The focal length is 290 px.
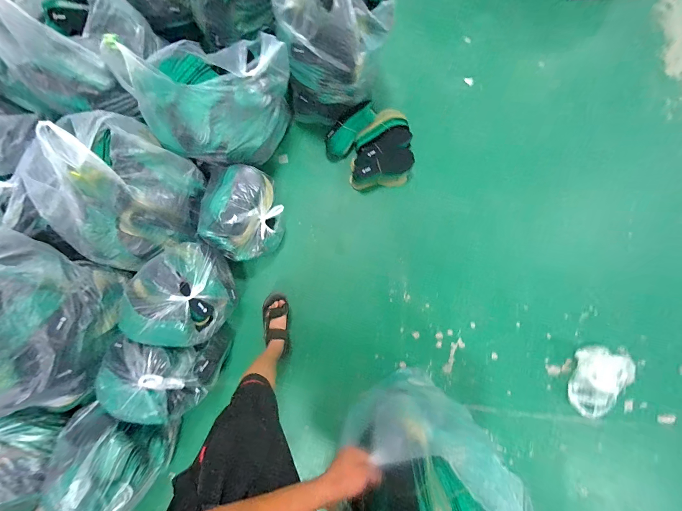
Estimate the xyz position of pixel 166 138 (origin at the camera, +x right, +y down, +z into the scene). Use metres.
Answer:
(-0.637, -0.426, 1.069)

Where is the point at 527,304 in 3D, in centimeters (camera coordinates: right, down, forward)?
(82.4, 21.5, 129.6)

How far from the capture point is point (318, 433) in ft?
3.797

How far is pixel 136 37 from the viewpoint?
3.625 ft

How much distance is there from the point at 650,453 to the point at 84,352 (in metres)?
2.243

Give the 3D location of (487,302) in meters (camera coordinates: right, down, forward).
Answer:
(0.646, 0.206, 1.293)

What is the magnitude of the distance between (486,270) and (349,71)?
3.410 feet

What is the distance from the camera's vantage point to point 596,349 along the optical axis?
1.265 meters

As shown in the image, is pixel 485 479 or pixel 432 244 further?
pixel 432 244

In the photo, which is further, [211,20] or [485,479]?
[211,20]

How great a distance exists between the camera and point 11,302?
2.846 ft

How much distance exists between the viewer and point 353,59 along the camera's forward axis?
1152 mm

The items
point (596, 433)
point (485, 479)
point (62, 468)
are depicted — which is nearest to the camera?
point (485, 479)

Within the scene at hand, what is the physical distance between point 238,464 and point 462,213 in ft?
4.211

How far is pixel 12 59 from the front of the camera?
3.200ft

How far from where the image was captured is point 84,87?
1.042 metres

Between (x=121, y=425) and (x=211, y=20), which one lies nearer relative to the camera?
(x=121, y=425)

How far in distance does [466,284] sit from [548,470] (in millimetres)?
812

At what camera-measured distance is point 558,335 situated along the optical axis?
128.3cm

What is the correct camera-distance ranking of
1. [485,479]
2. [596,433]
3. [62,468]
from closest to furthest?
[485,479] → [62,468] → [596,433]

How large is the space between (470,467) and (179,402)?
933 millimetres

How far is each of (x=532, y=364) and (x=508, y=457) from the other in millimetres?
383

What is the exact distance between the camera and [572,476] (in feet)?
3.809
